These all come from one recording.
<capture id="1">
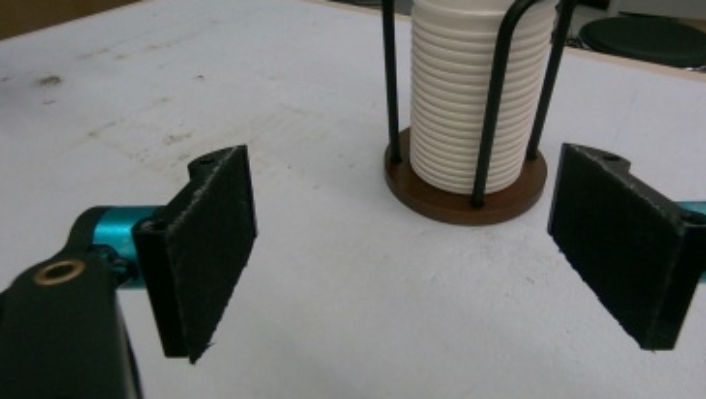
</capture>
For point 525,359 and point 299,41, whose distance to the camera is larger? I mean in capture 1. Point 299,41 is the farther one.
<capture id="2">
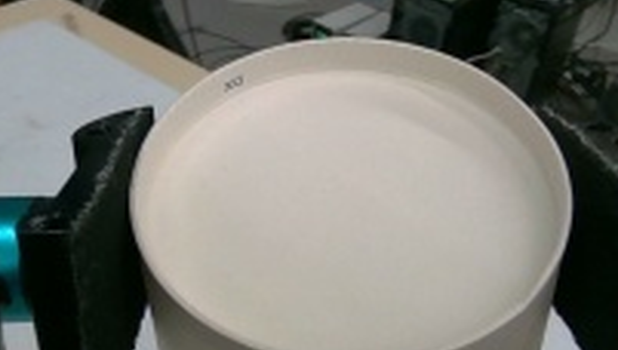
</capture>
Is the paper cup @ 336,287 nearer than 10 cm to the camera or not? yes
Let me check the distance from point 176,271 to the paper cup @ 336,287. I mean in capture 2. Estimated: 2.0 cm.
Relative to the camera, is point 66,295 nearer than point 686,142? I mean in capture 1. yes
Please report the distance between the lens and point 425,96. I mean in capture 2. It's roughly 10.2 cm from the lens.
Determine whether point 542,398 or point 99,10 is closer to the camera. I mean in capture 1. It looks like point 542,398 is nearer.
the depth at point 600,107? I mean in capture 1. Depth: 33.7 cm.
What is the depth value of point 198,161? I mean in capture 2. About 9.5 cm.
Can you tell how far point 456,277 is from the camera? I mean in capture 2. 8.1 cm, roughly.
